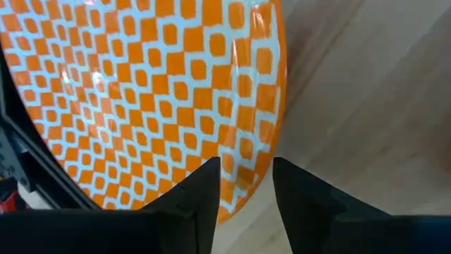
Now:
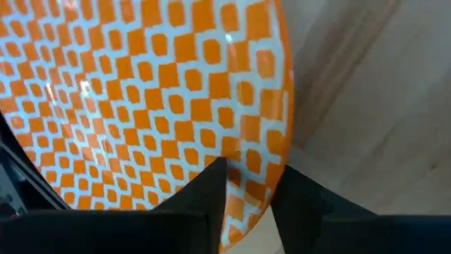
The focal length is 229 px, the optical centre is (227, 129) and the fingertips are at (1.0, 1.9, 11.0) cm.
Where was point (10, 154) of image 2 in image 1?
[12, 126]
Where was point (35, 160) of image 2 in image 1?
[43, 133]
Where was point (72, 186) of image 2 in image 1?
[76, 160]
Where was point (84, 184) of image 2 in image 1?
[88, 159]
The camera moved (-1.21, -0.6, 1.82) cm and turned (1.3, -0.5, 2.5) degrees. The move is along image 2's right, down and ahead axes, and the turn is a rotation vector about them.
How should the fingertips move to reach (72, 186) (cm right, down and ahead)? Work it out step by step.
Same point in image 1: (76, 160)
Lens distortion: small
Corrected for the turn = (76, 160) rotated by (-1.3, 0.5, -2.5) degrees = (80, 172)
Shift in y = 172 - 186 = -14 px
Pixels from centre = 172 - 129 = 43 px
Depth = (focal length · move down - pixels from centre · move ahead) / shift = (229 · (-0.6) - 43 · 1.82) / (-14) = (-137.4 - 78.26) / (-14) = -215.66 / (-14) = 15.4 cm
Right of the camera = (x - centre x) · depth / focal length = (72 - 227) · 15.4 / 229 = -10.4 cm
Down from the camera = (y - centre y) · depth / focal length = (186 - 129) · 15.4 / 229 = 3.8 cm
Offset = (right, down, depth) - fingertips = (-10.4, 3.8, 15.4) - (1.0, 1.9, 11.0) = (-11.4, 1.9, 4.4) cm
Would closing now pinch that exact spot? no
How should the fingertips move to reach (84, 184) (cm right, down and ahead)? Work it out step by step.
Same point in image 1: (88, 159)
Lens distortion: small
Corrected for the turn = (88, 159) rotated by (-1.3, 0.5, -2.5) degrees = (92, 170)
Shift in y = 170 - 184 = -14 px
Pixels from centre = 170 - 129 = 41 px
Depth = (focal length · move down - pixels from centre · move ahead) / shift = (229 · (-0.6) - 41 · 1.82) / (-14) = (-137.4 - 74.62) / (-14) = -212.02 / (-14) = 15.1 cm
Right of the camera = (x - centre x) · depth / focal length = (84 - 227) · 15.1 / 229 = -9.4 cm
Down from the camera = (y - centre y) · depth / focal length = (184 - 129) · 15.1 / 229 = 3.6 cm
Offset = (right, down, depth) - fingertips = (-9.4, 3.6, 15.1) - (1.0, 1.9, 11.0) = (-10.4, 1.7, 4.1) cm
Would closing now pinch that exact spot? no
